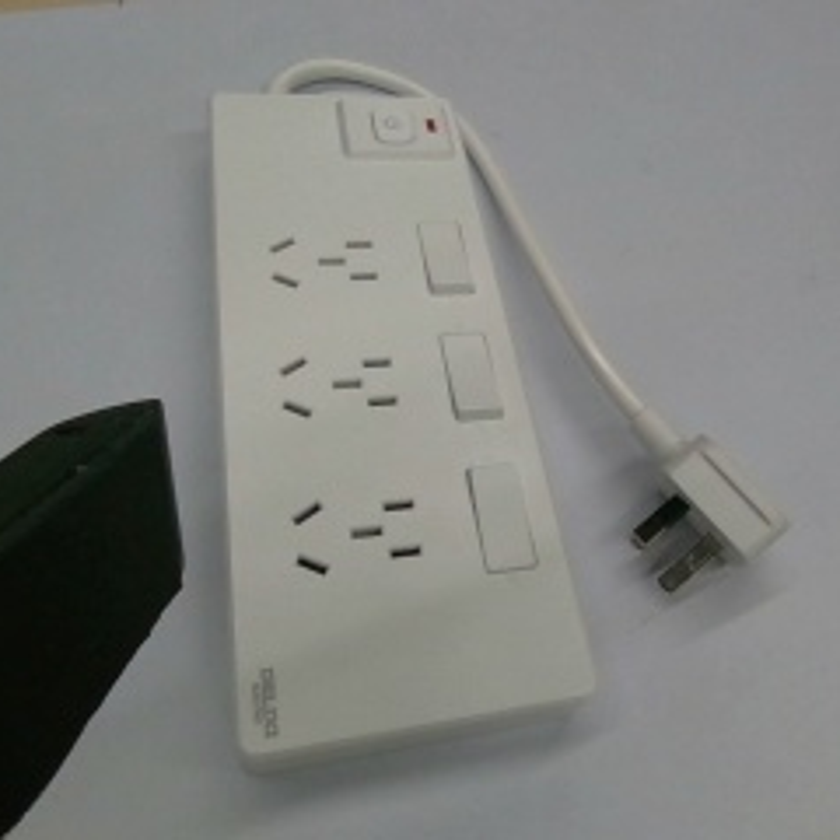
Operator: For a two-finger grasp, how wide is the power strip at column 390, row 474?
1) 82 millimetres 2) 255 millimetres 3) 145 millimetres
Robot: 1)
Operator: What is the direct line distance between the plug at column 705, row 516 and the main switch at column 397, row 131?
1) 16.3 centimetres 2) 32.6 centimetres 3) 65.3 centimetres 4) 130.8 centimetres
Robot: 1)
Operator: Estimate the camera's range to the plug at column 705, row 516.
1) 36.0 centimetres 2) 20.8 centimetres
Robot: 2)
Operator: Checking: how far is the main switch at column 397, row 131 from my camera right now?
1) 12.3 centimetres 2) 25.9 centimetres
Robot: 2)
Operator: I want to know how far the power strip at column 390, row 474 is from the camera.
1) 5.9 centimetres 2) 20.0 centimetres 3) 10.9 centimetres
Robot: 2)
